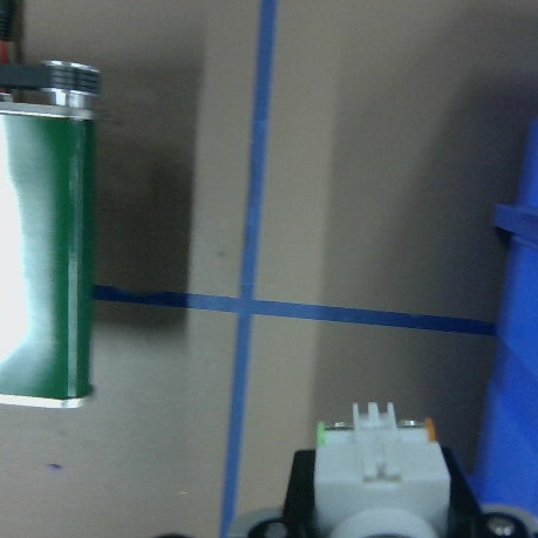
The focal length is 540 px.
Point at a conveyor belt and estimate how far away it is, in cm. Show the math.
Pixel: (19, 252)
Opposite edges: (27, 65), (27, 404)
Size in the image = 404 - 65 = 339 px
True size ≈ 17.9 cm
Distance = focal length * true size / size in the image = 540 * 17.9 / 339 = 28.5 cm
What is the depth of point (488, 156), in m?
0.344
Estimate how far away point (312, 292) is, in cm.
36.1
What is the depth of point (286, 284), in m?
0.360
